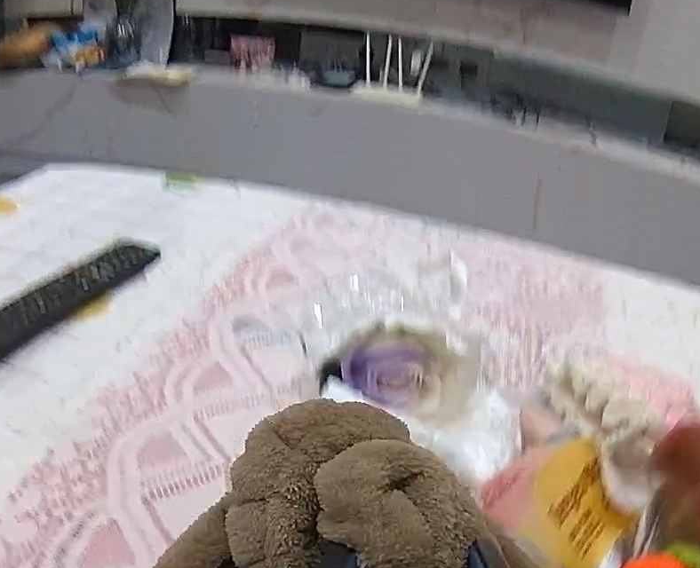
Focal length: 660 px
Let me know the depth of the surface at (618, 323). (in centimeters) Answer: 49.7
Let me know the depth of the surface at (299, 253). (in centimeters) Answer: 53.9
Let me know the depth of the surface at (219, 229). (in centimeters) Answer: 57.3
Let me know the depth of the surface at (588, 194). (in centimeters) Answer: 164.4
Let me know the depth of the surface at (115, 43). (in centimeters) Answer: 195.3
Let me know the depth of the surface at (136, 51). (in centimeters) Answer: 200.9
